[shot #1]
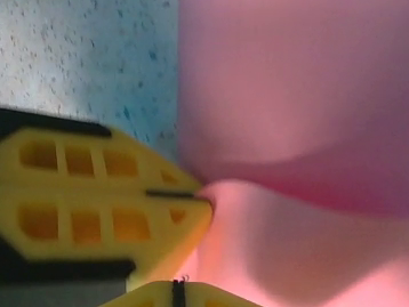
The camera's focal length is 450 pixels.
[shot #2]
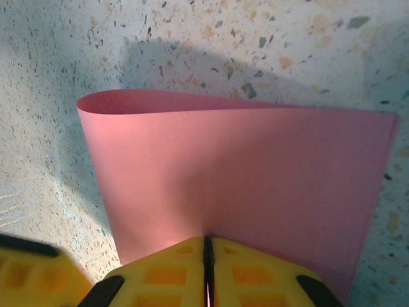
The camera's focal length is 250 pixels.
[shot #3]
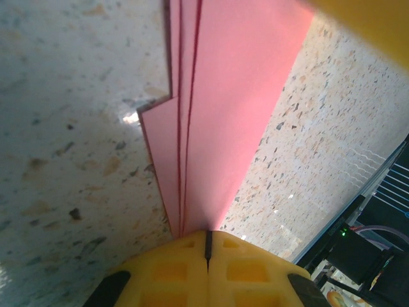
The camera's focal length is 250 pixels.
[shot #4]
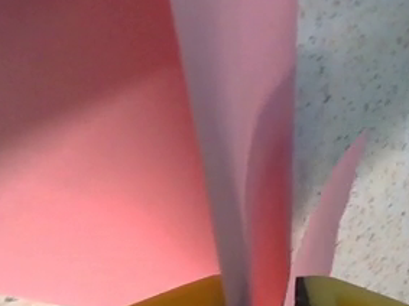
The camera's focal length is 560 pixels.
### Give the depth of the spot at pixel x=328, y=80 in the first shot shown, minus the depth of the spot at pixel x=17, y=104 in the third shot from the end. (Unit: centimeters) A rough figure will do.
-8

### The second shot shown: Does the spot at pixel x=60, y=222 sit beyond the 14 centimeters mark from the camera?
Yes.

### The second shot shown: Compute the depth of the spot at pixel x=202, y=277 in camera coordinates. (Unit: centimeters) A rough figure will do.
6

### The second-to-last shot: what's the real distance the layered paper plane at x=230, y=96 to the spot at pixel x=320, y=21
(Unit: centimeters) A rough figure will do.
4

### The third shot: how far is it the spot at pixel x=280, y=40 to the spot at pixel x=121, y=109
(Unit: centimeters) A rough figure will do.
5

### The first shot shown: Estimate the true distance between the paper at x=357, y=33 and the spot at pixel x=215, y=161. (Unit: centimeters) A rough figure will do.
6

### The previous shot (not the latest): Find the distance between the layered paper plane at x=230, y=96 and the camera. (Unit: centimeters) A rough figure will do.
6

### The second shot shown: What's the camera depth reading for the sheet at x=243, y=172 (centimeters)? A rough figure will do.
7

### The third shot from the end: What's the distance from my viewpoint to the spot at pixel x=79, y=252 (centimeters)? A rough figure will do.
18

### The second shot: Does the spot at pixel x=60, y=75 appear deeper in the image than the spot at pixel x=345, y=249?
Yes.

